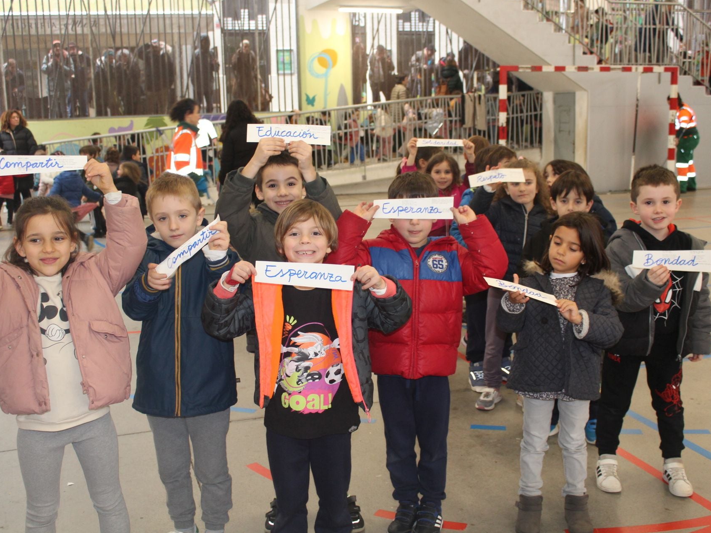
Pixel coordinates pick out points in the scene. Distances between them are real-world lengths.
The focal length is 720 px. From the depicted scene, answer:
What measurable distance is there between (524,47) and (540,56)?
0.35 meters

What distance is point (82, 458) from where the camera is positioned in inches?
104

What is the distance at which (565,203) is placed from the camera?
390 cm

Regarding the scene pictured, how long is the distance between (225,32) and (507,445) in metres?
13.9

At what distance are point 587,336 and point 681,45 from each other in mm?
13625

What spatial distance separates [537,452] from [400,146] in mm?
11903

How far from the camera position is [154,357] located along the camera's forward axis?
282 centimetres

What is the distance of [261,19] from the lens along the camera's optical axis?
15.8m

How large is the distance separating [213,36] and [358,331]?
14.5m

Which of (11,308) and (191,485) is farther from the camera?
(191,485)

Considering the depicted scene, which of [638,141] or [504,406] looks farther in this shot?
[638,141]

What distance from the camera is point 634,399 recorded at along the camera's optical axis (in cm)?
447

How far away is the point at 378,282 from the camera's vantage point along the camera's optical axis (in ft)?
8.57

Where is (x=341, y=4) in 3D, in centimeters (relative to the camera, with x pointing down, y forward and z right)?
(-549, 1496, -30)

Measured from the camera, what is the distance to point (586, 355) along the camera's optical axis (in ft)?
10.1

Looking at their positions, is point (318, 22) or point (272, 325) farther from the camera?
point (318, 22)

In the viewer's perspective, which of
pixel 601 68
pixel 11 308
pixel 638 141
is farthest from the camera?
pixel 638 141

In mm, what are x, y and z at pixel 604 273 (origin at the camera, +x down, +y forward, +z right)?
(31, 3086, 1068)

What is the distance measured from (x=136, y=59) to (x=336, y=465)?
574 inches

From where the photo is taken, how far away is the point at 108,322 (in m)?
2.61

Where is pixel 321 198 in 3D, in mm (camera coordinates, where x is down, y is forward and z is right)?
(-316, 3303, -157)

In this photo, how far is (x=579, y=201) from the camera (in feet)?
12.6

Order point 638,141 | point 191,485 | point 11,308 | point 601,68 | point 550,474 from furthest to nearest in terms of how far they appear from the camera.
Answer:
point 638,141 → point 601,68 → point 550,474 → point 191,485 → point 11,308
